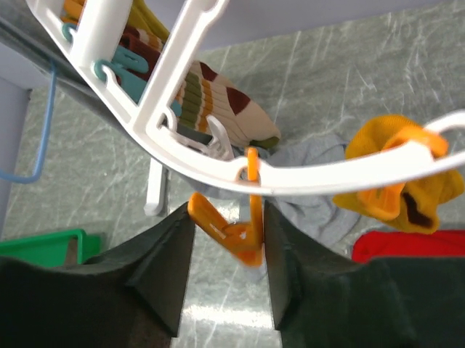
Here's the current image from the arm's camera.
In which horizontal direction in the image should the gripper be moved to increase its clearance from the sock at (443, 243)?
left
quick depth q: does the sock at (443, 243) need to go farther from the cam or closer to the cam to get to the orange clip at (241, 238)?
closer
Which direction, right or left, would a robot push the sock at (443, 243) to get it to the orange clip at (241, 238)?
left
